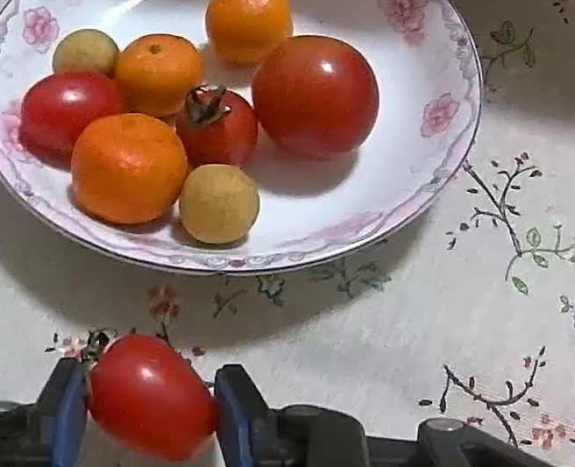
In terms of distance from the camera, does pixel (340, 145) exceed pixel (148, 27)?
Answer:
nope
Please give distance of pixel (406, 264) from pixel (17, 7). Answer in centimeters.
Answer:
17.7 centimeters
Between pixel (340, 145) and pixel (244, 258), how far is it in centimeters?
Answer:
5.3 centimeters
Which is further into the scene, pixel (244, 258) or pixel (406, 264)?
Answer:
pixel (406, 264)
